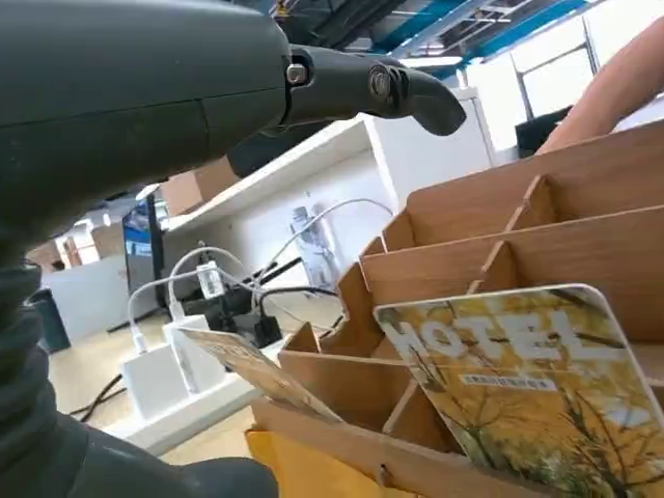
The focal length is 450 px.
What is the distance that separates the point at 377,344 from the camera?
0.918ft

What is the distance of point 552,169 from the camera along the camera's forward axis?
0.231 meters

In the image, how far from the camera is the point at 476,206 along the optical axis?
270 millimetres

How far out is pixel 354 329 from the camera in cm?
27.0

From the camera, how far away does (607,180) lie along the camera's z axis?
8.44 inches

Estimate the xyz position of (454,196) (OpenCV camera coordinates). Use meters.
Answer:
(0.078, -0.033, 0.277)

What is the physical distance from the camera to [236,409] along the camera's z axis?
39.6cm

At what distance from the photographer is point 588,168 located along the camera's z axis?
0.218 meters

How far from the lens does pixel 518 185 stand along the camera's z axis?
247mm

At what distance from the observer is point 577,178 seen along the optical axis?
8.82 inches
